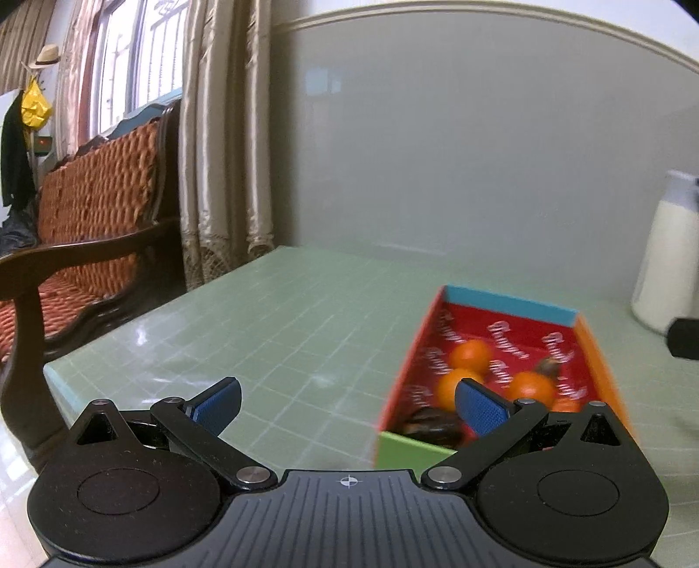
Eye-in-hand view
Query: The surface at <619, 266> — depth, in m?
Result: Approximately 0.458 m.
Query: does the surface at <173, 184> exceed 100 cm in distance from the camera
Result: No.
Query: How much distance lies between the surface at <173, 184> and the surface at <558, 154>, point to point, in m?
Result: Approximately 0.843 m.
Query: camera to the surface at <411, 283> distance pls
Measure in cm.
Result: Approximately 51.8 cm.
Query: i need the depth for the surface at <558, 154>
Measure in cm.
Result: Approximately 44.8 cm.
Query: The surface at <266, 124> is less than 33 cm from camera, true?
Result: No.
